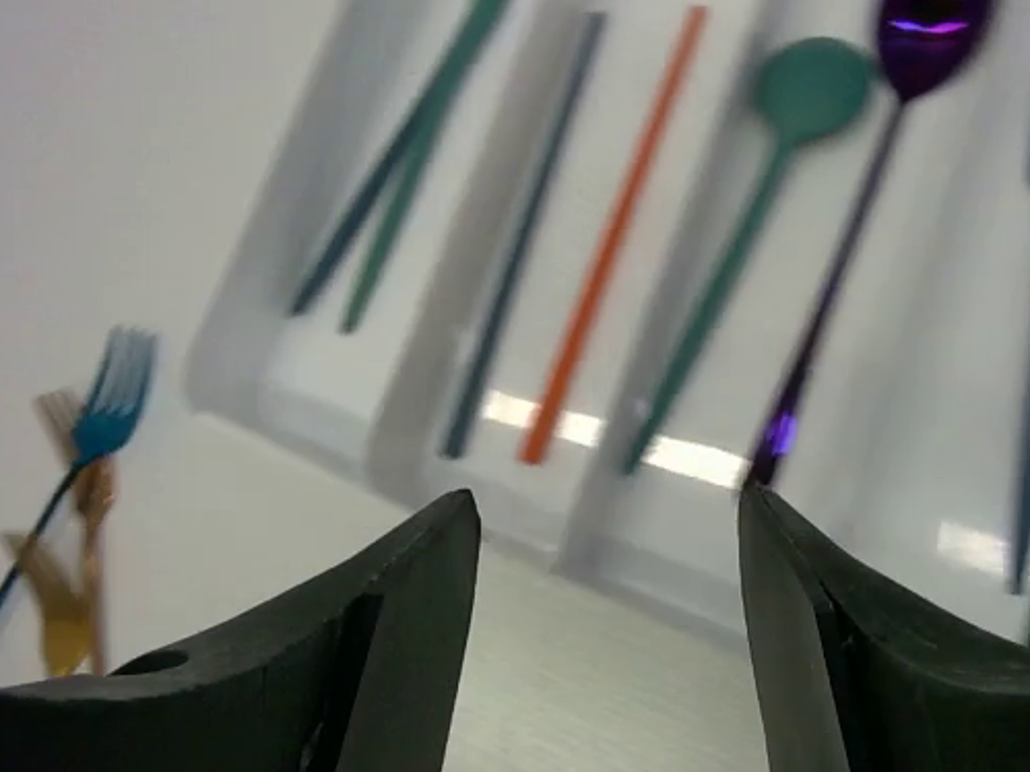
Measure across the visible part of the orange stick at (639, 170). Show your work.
Actual size ≈ 18.9 cm
Opposite edges: (528, 463), (702, 6)
Size in the image = √((702 − 528)² + (463 − 6)²) = 489 px
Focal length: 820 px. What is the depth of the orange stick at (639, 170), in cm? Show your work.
Distance from the camera = focal length × actual size / size in the image = 820 × 18.9 / 489 = 31.7 cm
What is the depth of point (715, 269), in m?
0.293
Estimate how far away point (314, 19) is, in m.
0.379
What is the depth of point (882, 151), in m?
0.286
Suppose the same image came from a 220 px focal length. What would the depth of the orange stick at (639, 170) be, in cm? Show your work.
Distance from the camera = focal length × actual size / size in the image = 220 × 18.9 / 489 = 8.5 cm
